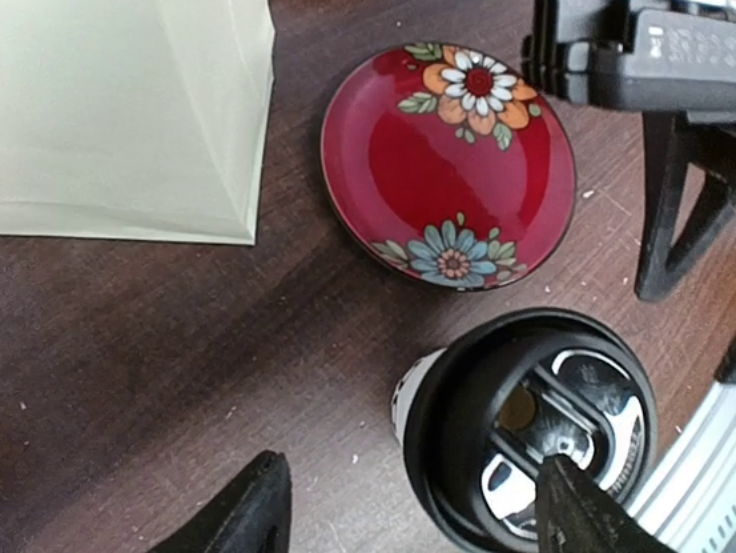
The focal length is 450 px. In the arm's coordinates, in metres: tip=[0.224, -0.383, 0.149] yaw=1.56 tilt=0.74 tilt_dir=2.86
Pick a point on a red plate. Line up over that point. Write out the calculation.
Red plate: pixel (445, 167)
Going straight down, the gripper lands at: (351, 419)
Offset right in the picture ≈ 0.048 m
Offset up in the picture ≈ 0.143 m
Picture right, in the arm's axes = (cos(yaw), sin(yaw)) = (cos(1.56), sin(1.56)) = (0.011, 1.000)
Picture up, in the arm's axes = (-sin(yaw), cos(yaw)) = (-1.000, 0.011)
Move = offset right * picture right + offset up * picture up = 0.048 * (0.011, 1.000) + 0.143 * (-1.000, 0.011) = (-0.142, 0.050) m
Goal = tip + move = (0.224, -0.383) + (-0.142, 0.050) = (0.082, -0.333) m
Distance to move = sqrt((-0.142)^2 + 0.050^2) = 0.151 m
Lined up before the move (within 0.02 m)? 0.151 >= 0.02, so no
